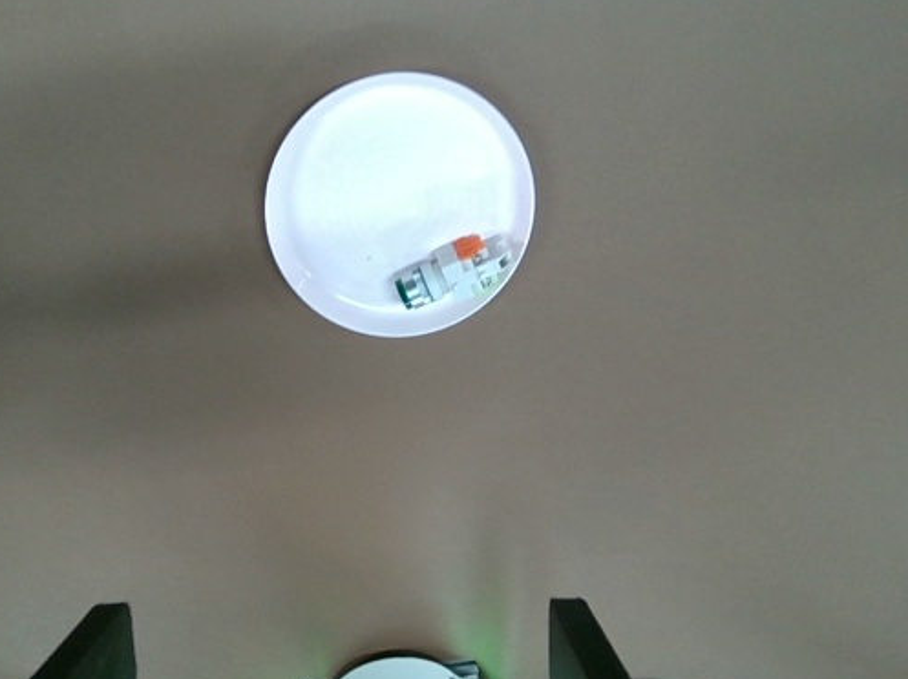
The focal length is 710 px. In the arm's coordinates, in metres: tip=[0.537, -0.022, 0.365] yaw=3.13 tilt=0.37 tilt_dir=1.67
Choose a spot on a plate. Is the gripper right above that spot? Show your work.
Plate: at (357, 172)
Spot straight below the gripper: (343, 197)
Error right in the image ≈ 0.011 m
Error up in the image ≈ 0.018 m
Image right, in the arm's axes = (cos(yaw), sin(yaw)) = (cos(3.13), sin(3.13)) = (-1.000, 0.012)
Image up, in the arm's axes = (-sin(yaw), cos(yaw)) = (-0.012, -1.000)
Move = error right * image right + error up * image up = 0.011 * (-1.000, 0.012) + 0.018 * (-0.012, -1.000) = (-0.011, -0.018) m
Target = tip + move = (0.537, -0.022) + (-0.011, -0.018) = (0.526, -0.040) m
Length of the move = sqrt((-0.011)^2 + (-0.018)^2) = 0.021 m
Lined up (within 0.02 m)? 0.021 >= 0.02, so no
